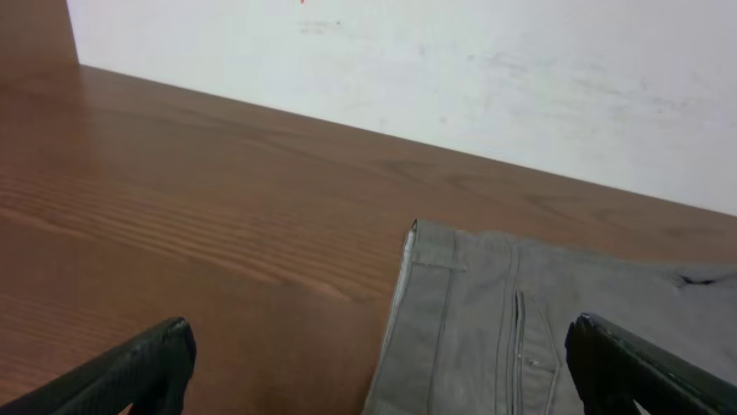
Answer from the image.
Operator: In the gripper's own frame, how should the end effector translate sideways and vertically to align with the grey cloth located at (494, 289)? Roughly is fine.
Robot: In gripper coordinates, pointing the fingers straight at the grey cloth located at (494, 289) calls for a shift of 10 cm to the right and 16 cm down.
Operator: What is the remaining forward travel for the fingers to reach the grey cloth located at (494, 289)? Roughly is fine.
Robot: Close to 22 cm.
